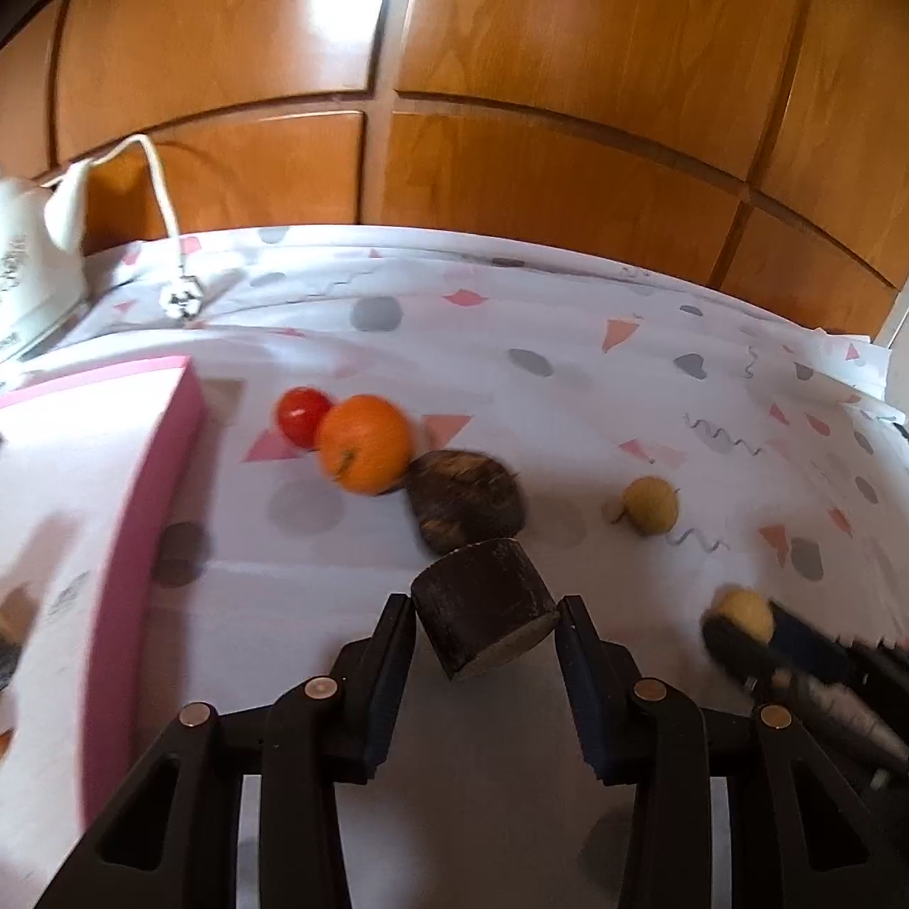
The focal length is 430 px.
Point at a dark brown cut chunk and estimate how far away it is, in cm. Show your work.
Position in the image: (484, 604)
Opposite edges: (426, 634), (541, 577)
Size in pixels = sqrt((541 - 426)**2 + (634 - 577)**2) = 128 px
True size ~ 3.3 cm
Depth = focal length * true size / size in pixels = 430 * 3.3 / 128 = 11.1 cm
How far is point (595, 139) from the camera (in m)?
0.296
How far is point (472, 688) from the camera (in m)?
0.130
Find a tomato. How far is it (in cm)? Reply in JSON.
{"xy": [302, 414], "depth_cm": 16.9}
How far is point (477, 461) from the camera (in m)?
0.165
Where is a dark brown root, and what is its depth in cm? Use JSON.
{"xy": [470, 499], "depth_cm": 15.5}
